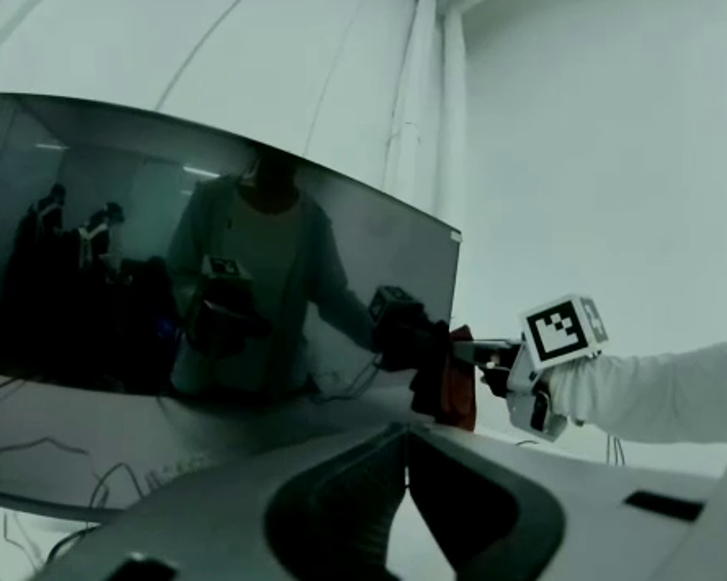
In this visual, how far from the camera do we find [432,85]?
0.75m

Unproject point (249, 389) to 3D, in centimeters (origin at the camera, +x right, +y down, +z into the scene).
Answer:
(-10.2, 8.5, 20.4)

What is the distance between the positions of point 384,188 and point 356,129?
0.595ft

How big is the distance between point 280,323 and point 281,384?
5.6 cm

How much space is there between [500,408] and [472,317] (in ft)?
0.96

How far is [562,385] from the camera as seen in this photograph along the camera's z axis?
0.624 feet

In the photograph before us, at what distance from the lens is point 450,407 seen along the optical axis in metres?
0.29

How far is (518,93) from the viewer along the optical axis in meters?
0.67

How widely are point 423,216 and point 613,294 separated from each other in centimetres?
55.4

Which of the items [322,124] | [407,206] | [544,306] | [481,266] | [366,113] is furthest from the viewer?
[481,266]

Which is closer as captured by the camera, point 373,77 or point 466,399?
point 466,399

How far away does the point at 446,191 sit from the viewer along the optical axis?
0.67 meters

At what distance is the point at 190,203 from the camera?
0.582 ft

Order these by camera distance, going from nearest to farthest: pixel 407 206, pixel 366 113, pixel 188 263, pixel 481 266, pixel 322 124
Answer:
pixel 188 263 → pixel 407 206 → pixel 322 124 → pixel 366 113 → pixel 481 266

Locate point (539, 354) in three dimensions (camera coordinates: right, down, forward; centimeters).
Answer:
(17.2, 6.4, 19.9)

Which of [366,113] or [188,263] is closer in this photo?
[188,263]

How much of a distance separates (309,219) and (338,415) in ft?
0.66

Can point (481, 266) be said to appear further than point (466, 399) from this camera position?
Yes

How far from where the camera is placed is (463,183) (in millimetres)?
661

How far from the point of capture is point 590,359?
0.18m

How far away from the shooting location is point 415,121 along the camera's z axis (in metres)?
0.55

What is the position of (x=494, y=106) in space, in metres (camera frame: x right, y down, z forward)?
(0.466, -0.718, 0.739)
